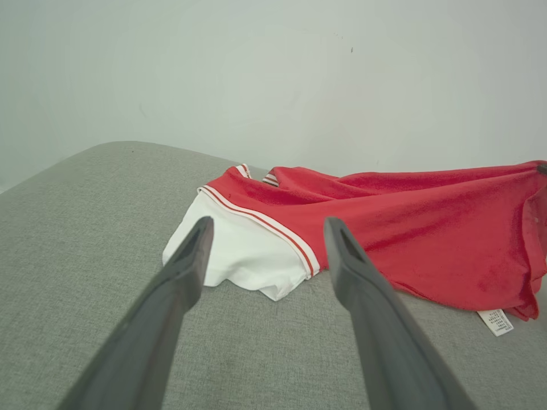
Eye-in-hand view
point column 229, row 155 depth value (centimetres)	62.8
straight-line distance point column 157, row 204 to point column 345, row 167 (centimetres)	45.9
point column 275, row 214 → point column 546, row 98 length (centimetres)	70.1
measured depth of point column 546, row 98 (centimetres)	59.1
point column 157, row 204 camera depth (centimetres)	31.9
